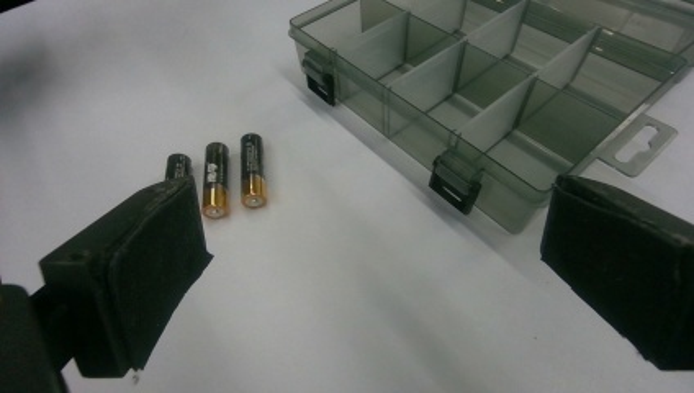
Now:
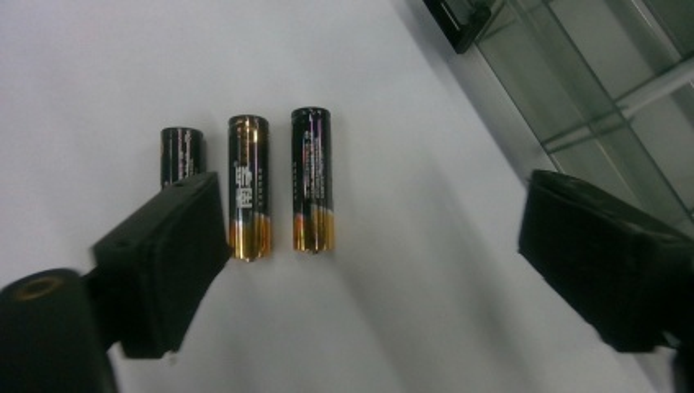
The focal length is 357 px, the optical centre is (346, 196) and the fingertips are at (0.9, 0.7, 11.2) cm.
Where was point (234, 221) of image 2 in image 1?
[205, 190]
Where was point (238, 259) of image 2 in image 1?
[208, 207]
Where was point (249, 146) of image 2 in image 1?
[216, 155]
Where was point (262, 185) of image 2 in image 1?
[223, 172]
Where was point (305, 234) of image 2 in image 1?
[246, 188]
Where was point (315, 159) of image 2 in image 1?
[252, 154]
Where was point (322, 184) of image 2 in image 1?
[257, 164]
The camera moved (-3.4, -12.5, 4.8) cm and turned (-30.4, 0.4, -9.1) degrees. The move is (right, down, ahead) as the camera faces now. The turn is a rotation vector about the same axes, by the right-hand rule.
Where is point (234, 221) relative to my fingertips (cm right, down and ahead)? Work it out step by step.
In image 1: (205, 190)
Lens distortion: small
Without the rotation = (205, 190) rotated by (30.4, -0.4, 9.1) degrees = (195, -51)
Disparity in y = -51 - 221 = -272 px
Pixels from centre = -51 - 196 = -247 px
Depth = (focal length * move down - pixels from centre * move ahead) / disparity = (357 * (-12.5) - (-247) * 4.8) / (-272) = (-4462.5 - (-1185.6)) / (-272) = -3276.9 / (-272) = 12.0 cm
Right of the camera = (x - centre x) * depth / focal length = (234 - 346) * 12.0 / 357 = -3.8 cm
Down from the camera = (y - centre y) * depth / focal length = (221 - 196) * 12.0 / 357 = 0.8 cm
Offset = (right, down, depth) - fingertips = (-3.8, 0.8, 12.0) - (0.9, 0.7, 11.2) = (-4.7, 0.1, 0.8) cm
Between the fingers? maybe
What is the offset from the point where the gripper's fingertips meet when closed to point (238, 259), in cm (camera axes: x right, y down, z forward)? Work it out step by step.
In image 1: (208, 207)
Lens distortion: small
Without the rotation = (208, 207) rotated by (30.4, -0.4, 9.1) degrees = (200, -26)
Disparity in y = -26 - 259 = -285 px
Pixels from centre = -26 - 196 = -222 px
Depth = (focal length * move down - pixels from centre * move ahead) / disparity = (357 * (-12.5) - (-222) * 4.8) / (-285) = (-4462.5 - (-1065.6)) / (-285) = -3396.9 / (-285) = 11.9 cm
Right of the camera = (x - centre x) * depth / focal length = (238 - 346) * 11.9 / 357 = -3.6 cm
Down from the camera = (y - centre y) * depth / focal length = (259 - 196) * 11.9 / 357 = 2.1 cm
Offset = (right, down, depth) - fingertips = (-3.6, 2.1, 11.9) - (0.9, 0.7, 11.2) = (-4.5, 1.4, 0.7) cm
Between the fingers? maybe
